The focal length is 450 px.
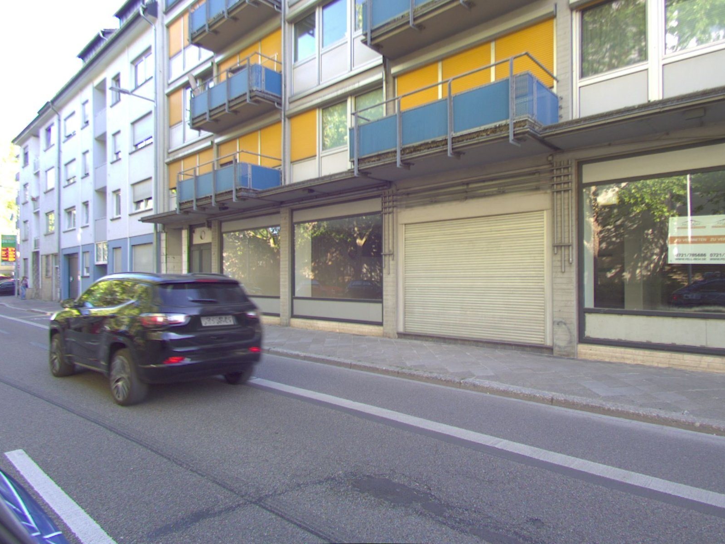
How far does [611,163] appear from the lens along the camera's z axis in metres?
7.36

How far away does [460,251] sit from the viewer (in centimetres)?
936

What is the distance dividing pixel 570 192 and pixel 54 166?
33673 mm

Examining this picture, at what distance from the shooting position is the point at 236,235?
1625 cm

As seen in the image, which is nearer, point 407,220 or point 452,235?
point 452,235

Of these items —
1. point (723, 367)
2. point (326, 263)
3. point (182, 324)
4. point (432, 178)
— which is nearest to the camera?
point (182, 324)

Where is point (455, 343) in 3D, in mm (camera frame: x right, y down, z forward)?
(1937, 1449, 9407)

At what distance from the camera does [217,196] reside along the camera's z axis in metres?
13.2

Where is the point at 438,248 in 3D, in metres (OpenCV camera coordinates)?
(1.66, -0.50, 9.75)

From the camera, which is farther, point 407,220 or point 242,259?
point 242,259

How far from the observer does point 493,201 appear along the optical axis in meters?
8.85

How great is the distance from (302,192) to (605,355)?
783 centimetres

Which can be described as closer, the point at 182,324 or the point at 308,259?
the point at 182,324

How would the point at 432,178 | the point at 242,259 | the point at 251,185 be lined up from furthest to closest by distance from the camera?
the point at 242,259 → the point at 251,185 → the point at 432,178

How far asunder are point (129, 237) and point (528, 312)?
1919 centimetres

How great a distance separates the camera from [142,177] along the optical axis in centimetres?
2026

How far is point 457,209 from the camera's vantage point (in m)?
9.41

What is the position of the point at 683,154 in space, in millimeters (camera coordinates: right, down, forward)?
(4850, -1728, 6697)

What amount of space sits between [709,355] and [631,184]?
2.85m

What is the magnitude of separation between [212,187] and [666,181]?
11099mm

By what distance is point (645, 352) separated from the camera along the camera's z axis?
23.1ft

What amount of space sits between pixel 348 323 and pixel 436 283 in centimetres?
284

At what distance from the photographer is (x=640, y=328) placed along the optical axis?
7.10 m
